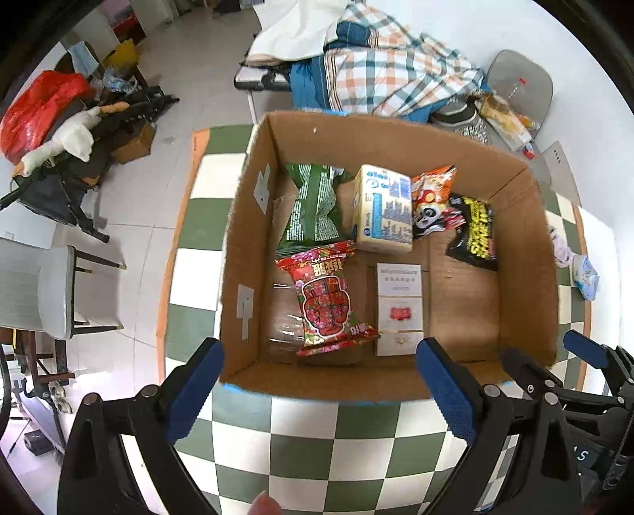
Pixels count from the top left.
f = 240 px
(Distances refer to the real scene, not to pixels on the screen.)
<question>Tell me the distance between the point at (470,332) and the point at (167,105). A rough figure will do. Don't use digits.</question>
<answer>two hundred eight centimetres</answer>
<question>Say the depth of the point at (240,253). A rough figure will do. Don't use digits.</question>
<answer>twenty-one centimetres</answer>
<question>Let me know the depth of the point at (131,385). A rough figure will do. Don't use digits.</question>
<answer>ninety-two centimetres</answer>
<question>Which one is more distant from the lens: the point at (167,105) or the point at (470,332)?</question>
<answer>the point at (167,105)</answer>
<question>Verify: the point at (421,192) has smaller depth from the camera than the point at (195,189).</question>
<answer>yes</answer>
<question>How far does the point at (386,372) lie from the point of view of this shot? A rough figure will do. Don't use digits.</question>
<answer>twenty-four centimetres</answer>
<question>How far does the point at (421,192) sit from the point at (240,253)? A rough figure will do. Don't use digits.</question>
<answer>twenty-two centimetres</answer>
